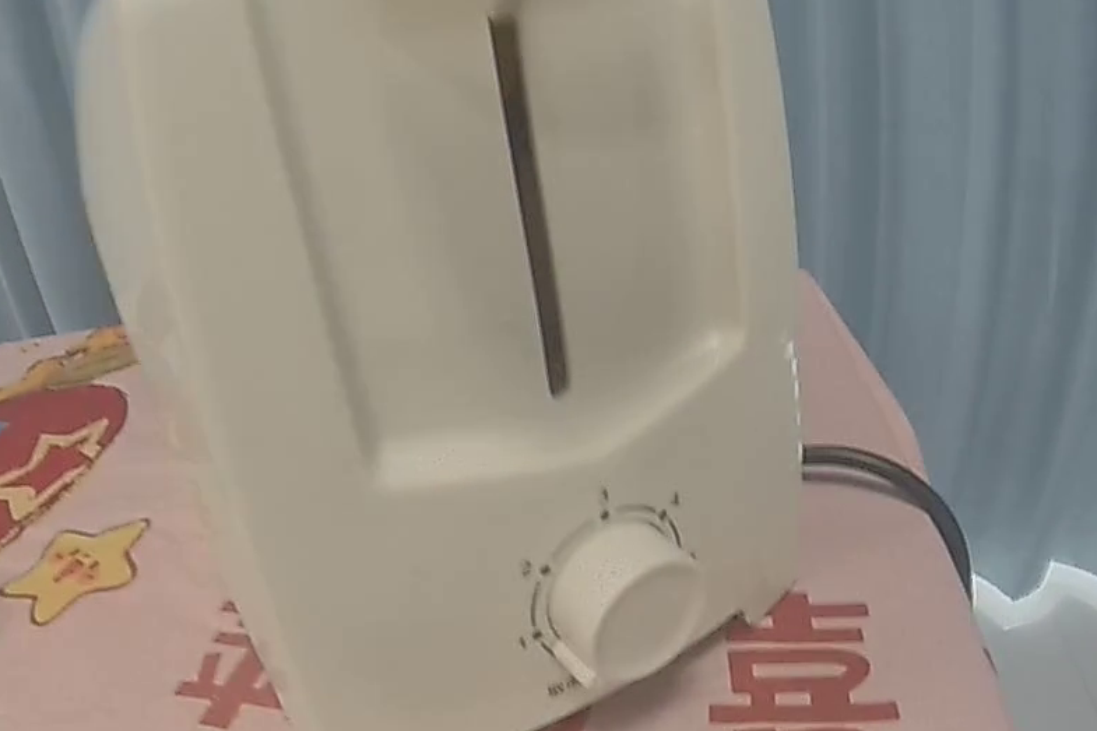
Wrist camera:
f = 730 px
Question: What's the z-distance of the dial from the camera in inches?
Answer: About 5.1 inches.

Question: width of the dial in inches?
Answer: Approximately 1.2 inches.

